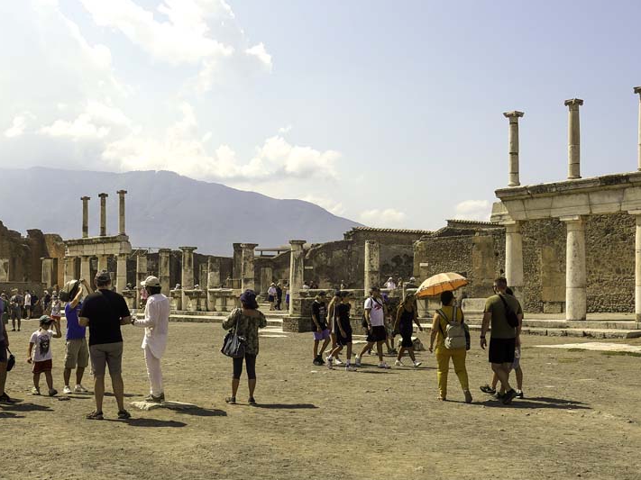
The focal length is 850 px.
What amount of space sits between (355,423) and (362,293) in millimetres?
19827

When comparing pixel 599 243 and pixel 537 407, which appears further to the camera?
pixel 599 243

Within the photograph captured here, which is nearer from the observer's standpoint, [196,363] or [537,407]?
[537,407]

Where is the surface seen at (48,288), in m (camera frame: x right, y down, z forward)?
(-16.14, 2.89, 50.78)

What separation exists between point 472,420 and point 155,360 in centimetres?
384

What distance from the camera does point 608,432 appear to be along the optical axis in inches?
348

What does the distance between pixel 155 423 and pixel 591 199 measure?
17263 millimetres

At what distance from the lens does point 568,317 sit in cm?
2416

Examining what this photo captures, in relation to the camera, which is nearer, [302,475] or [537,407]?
[302,475]

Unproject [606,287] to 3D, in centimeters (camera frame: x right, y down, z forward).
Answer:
(1045, 175, 3116)

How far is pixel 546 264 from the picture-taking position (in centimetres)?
3346

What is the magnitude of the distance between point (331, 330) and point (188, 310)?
25691 millimetres

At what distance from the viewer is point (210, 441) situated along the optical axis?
8400mm

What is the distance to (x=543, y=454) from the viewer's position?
7750mm

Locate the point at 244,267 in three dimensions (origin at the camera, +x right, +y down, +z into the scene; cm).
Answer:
(-353, 130, 3987)

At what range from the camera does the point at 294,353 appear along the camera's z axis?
63.2 feet

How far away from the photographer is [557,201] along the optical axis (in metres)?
24.5

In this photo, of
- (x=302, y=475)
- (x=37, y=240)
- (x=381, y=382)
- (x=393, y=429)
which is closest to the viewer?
(x=302, y=475)

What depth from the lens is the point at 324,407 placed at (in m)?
10.7

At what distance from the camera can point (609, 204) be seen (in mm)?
23192

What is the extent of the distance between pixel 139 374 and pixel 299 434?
268 inches

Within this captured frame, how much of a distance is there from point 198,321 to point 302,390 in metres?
25.1

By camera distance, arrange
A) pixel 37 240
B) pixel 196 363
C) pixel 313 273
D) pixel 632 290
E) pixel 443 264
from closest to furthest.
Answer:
pixel 196 363 < pixel 632 290 < pixel 443 264 < pixel 313 273 < pixel 37 240
